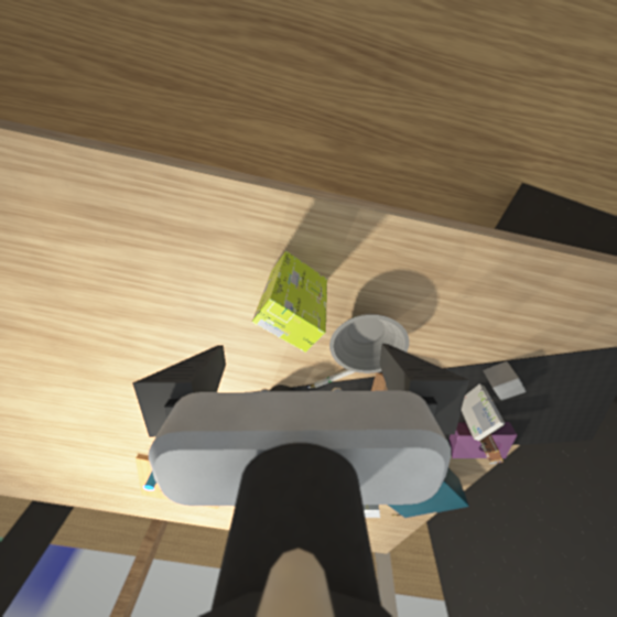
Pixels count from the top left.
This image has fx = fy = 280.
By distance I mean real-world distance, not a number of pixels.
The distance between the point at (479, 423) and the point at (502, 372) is 7.4 centimeters.
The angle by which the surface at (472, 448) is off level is 0 deg.
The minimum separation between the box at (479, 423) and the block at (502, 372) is 1.0 centimeters.
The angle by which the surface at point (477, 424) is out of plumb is 0 deg.
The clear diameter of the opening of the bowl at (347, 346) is 7.9 centimeters.
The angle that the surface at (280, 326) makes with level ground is 0 deg.
